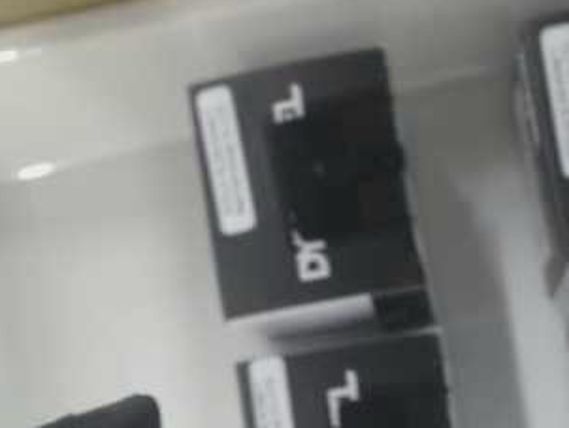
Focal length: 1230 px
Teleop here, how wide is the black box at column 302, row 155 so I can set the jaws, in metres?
0.046 metres.

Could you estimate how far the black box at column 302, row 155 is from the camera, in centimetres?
28.1 centimetres.

